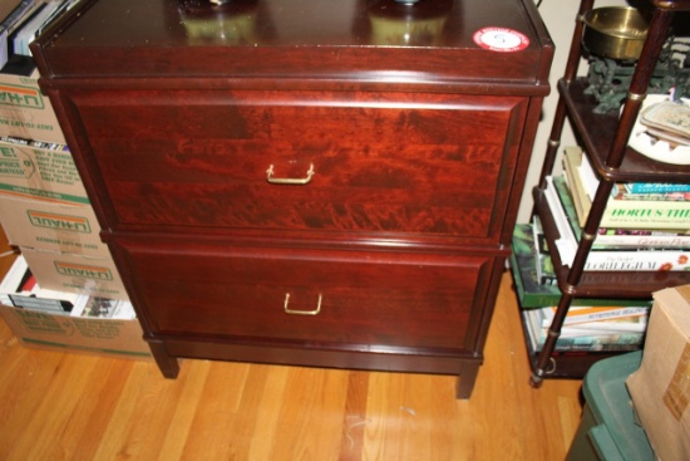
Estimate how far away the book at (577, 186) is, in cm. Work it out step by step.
Edges: (570, 145), (583, 227)
True size ≈ 18.2 cm
Size in the image = √((583 − 570)² + (227 − 145)²) = 83 px
Focal length ≈ 550 px
Depth = focal length × true size / size in the image = 550 × 18.2 / 83 = 120.6 cm
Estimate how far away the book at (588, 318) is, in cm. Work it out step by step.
Edges: (541, 318), (646, 318)
True size ≈ 24.4 cm
Size in the image = 646 − 541 = 105 px
Depth = focal length × true size / size in the image = 550 × 24.4 / 105 = 127.8 cm
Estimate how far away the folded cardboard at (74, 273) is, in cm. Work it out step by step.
Edges: (21, 248), (128, 300)
True size ≈ 29.2 cm
Size in the image = √((128 − 21)² + (300 − 248)²) = 119 px
Depth = focal length × true size / size in the image = 550 × 29.2 / 119 = 135.0 cm
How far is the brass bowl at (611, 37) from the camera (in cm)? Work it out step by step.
Edges: (582, 34), (647, 33)
True size ≈ 12.7 cm
Size in the image = √((647 − 582)² + (34 − 33)²) = 65 px
Depth = focal length × true size / size in the image = 550 × 12.7 / 65 = 107.5 cm
